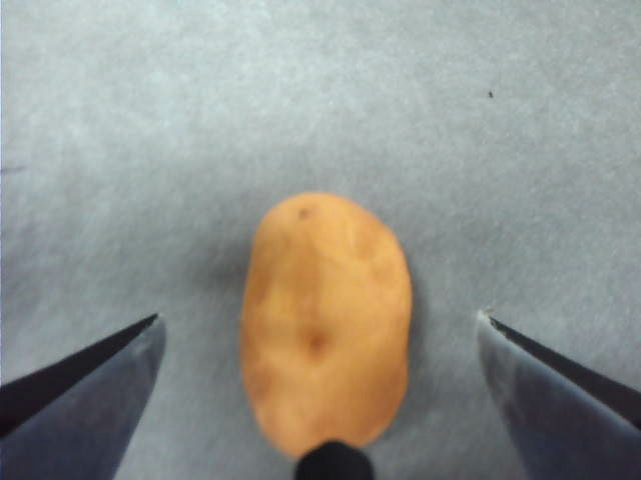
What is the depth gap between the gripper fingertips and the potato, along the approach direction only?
5 mm

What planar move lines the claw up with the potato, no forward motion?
0 mm to the right, 4 mm up

